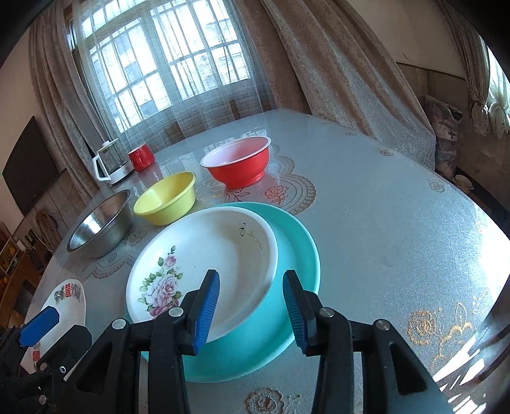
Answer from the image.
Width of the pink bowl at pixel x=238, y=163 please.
Around 9.0 centimeters
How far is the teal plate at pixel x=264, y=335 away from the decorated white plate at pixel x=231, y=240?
Around 10.5 centimeters
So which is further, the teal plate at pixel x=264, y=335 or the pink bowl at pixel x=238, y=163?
The pink bowl
